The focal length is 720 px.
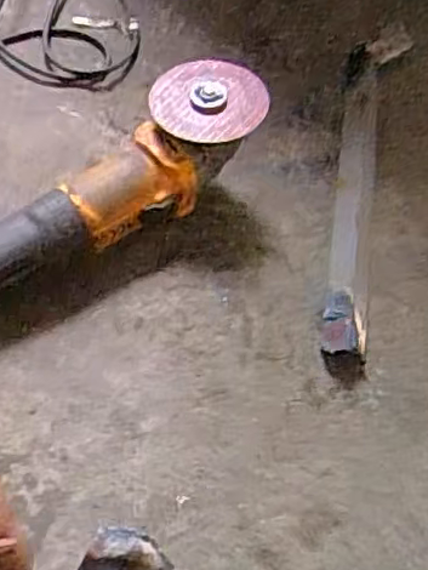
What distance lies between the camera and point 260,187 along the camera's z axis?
67.7cm

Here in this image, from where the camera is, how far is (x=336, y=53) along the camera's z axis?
0.80 meters

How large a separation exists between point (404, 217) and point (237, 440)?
0.28m

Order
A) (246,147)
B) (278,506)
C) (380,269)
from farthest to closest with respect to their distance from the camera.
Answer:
(246,147)
(380,269)
(278,506)

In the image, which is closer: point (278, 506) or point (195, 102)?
point (278, 506)

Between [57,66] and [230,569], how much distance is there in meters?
0.52

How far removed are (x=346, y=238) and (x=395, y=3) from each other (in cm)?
32.3

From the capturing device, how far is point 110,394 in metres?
0.54

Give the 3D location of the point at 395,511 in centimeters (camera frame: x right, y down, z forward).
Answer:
(13.1, 16.3, 51.7)

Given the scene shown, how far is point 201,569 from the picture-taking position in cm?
47.4

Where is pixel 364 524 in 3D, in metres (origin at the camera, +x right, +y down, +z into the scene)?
(0.106, 0.170, 0.508)

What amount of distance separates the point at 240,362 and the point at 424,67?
0.40 meters

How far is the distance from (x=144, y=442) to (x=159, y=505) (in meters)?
0.05

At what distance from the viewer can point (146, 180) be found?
1.893 ft

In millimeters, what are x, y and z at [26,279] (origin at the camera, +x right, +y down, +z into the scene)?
(-145, -4, 553)

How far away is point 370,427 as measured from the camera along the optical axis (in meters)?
0.55

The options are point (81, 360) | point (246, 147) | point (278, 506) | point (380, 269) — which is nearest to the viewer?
point (278, 506)

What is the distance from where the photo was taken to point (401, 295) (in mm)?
630

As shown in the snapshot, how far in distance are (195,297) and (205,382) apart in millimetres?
75

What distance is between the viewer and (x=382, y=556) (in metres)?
0.50

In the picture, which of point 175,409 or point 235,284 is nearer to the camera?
point 175,409

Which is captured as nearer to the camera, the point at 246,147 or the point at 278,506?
the point at 278,506

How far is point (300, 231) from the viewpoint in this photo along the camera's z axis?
0.65 m
